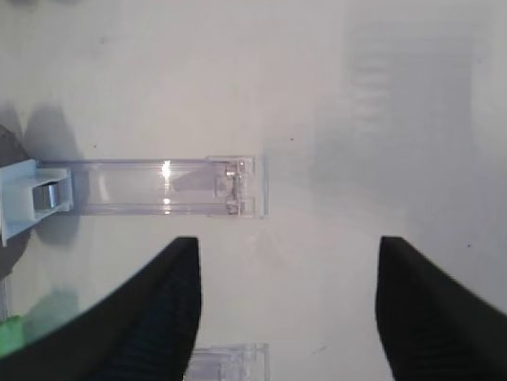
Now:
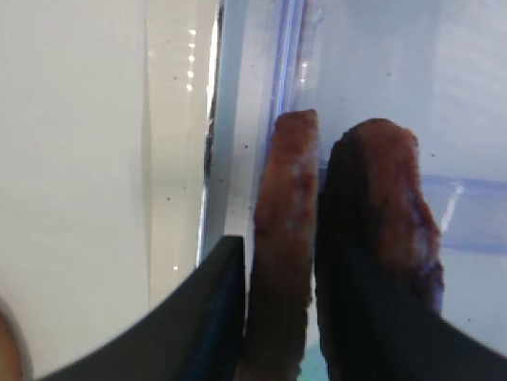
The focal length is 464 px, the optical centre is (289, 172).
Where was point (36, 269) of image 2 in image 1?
out of view
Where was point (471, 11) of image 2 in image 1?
[93, 51]
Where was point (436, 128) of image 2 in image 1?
[91, 129]
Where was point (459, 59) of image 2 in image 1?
[95, 82]
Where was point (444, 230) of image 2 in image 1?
[118, 202]
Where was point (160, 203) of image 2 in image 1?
out of view
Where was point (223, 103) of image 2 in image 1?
out of view
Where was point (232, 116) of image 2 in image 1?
out of view
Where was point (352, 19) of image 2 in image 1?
[17, 64]
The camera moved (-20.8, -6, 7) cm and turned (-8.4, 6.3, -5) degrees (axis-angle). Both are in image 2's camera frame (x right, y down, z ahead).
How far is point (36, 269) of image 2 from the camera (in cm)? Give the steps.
In image 1: out of view, so can't triangulate
Depth ≈ 19.3 cm
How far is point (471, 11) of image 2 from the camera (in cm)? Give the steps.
In image 1: (93, 51)
Lens distortion: small
With the camera's turn undone = (93, 51) rotated by (8.4, -6.3, 5) degrees = (32, -56)
Parallax in x = 32 − 471 = -439 px
Pixels from centre = 32 − 289 = -257 px
Depth = (focal length × move right − pixels from centre × move ahead) / parallax = (464 × (-20.8) − (-257) × 7) / (-439) = (-9651.2 − (-1799)) / (-439) = -7852.2 / (-439) = 17.9 cm
